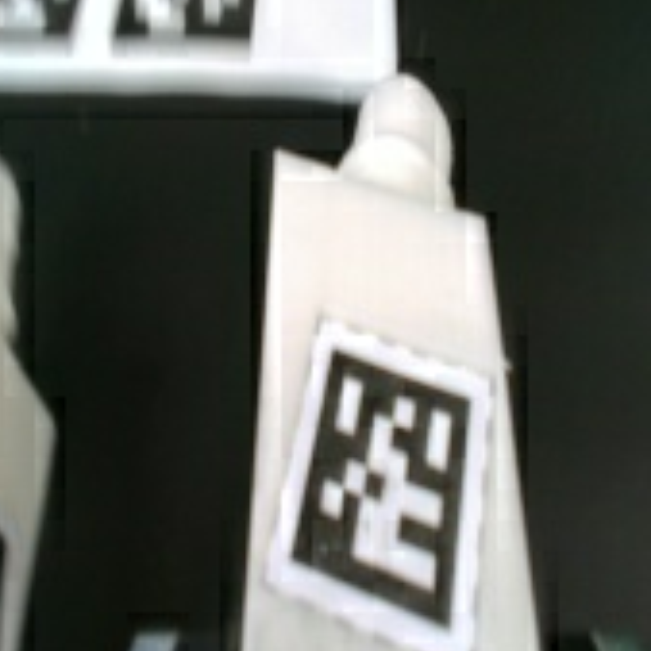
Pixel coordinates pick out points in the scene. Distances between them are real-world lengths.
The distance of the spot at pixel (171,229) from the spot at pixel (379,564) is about 0.122 metres.
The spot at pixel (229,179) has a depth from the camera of 0.182 metres.
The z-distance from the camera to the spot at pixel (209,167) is 0.183 metres.
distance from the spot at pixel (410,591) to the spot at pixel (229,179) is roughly 0.127 metres
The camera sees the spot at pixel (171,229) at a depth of 0.175 metres.
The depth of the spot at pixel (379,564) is 0.069 metres.
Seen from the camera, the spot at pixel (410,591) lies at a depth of 0.068 metres.
